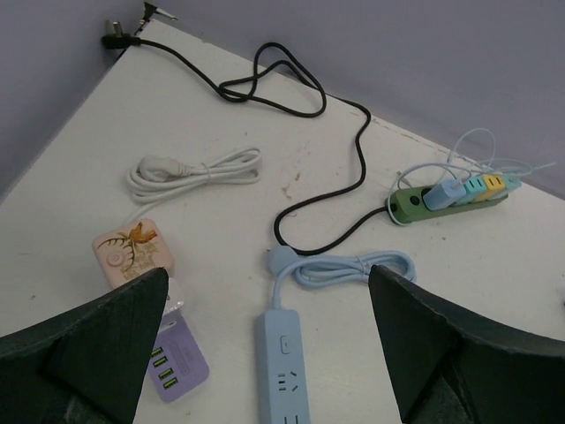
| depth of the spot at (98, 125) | 447 mm |
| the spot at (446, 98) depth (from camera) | 608 mm |
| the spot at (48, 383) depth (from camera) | 72 mm |
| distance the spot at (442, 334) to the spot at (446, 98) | 626 mm |
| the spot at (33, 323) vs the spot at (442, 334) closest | the spot at (442, 334) |
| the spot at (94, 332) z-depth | 89 mm |
